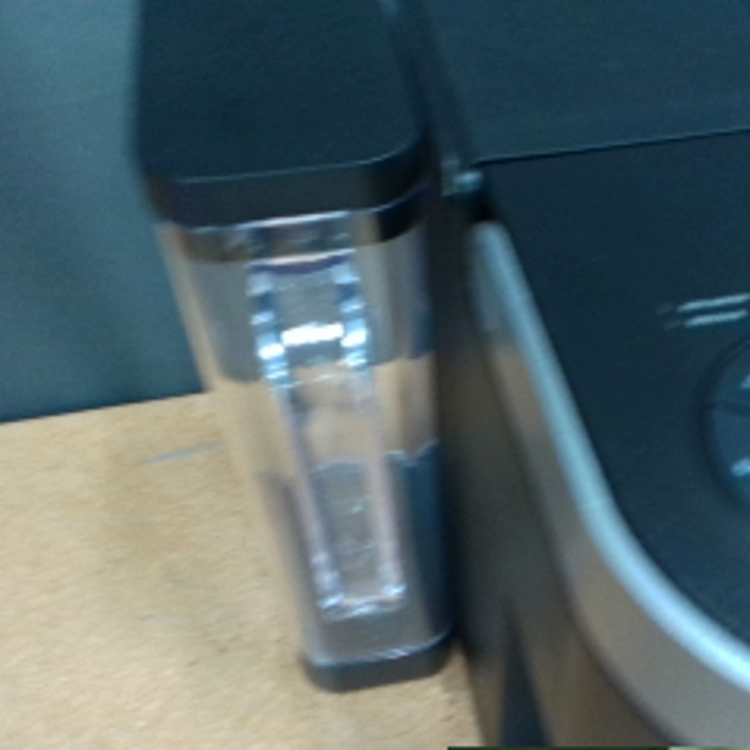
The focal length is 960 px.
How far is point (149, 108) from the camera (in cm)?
26.4
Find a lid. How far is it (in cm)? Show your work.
Pixel: (278, 111)
Endpoints: (140, 110), (411, 110)
Span in pixels = 411 - 140 = 271 px
Real span: about 7.4 cm
Distance from the camera = focal length * real span / span in pixels = 960 * 7.4 / 271 = 26.2 cm
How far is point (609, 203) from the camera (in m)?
0.236
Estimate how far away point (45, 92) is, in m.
0.471
